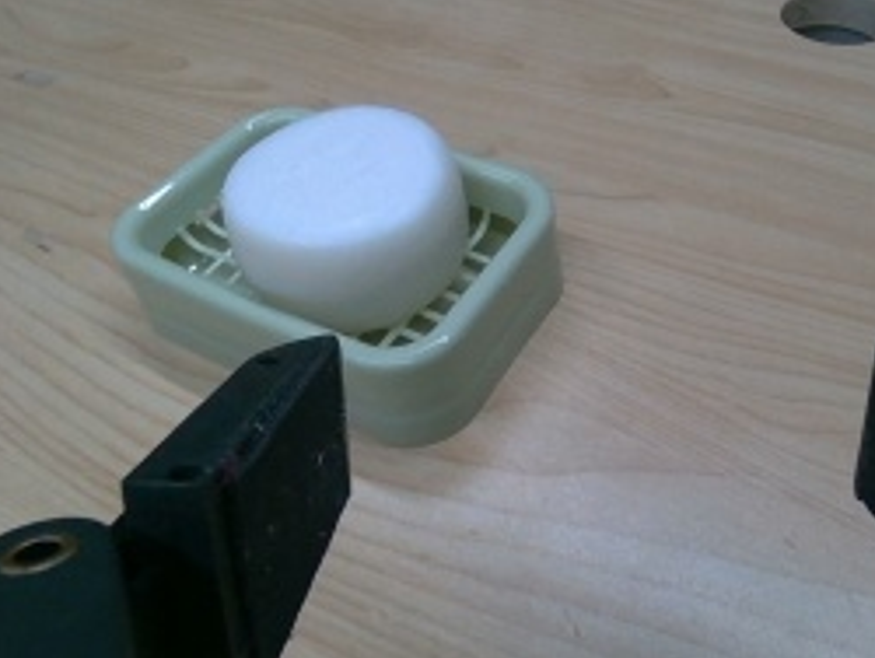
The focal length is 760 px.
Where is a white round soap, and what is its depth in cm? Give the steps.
Position in the image: (344, 194)
Edge pixels: (231, 240), (463, 201)
Apparent size = √((463 - 231)² + (240 - 201)²) = 235 px
True size ≈ 6.2 cm
Depth = focal length · true size / apparent size = 760 · 6.2 / 235 = 20.1 cm
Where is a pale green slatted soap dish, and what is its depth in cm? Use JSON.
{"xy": [421, 365], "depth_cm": 18.9}
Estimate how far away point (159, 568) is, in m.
0.068
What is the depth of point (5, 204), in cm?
29.2
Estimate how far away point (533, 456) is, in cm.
20.5
